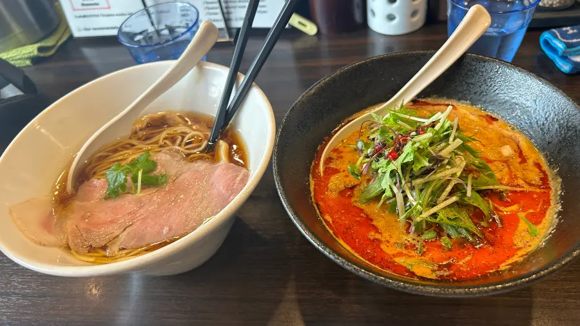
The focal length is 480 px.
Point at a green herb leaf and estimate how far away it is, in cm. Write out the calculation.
Location: (134, 170)
Edge pixels: (107, 183), (165, 173)
Apparent span = sqrt((165 - 107)^2 + (183 - 173)^2) = 59 px
Actual span: about 4.0 cm
Distance = focal length * actual span / apparent span = 480 * 4.0 / 59 = 32.5 cm
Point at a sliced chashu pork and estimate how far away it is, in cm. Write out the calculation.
Location: (135, 210)
Edge pixels: (25, 232), (245, 182)
Apparent span = sqrt((245 - 25)^2 + (232 - 182)^2) = 226 px
Actual span: about 14.4 cm
Distance = focal length * actual span / apparent span = 480 * 14.4 / 226 = 30.6 cm
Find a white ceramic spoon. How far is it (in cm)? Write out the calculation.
Location: (145, 100)
Edge pixels: (66, 180), (217, 29)
Apparent span = sqrt((217 - 66)^2 + (180 - 29)^2) = 214 px
Actual span: about 15.8 cm
Distance = focal length * actual span / apparent span = 480 * 15.8 / 214 = 35.4 cm
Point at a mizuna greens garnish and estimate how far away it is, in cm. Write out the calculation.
Location: (425, 174)
Edge pixels: (363, 124), (500, 225)
Apparent span = sqrt((500 - 363)^2 + (225 - 124)^2) = 170 px
Actual span: about 10.3 cm
Distance = focal length * actual span / apparent span = 480 * 10.3 / 170 = 29.1 cm
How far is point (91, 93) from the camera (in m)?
0.36
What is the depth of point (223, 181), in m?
0.31
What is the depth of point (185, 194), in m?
0.31
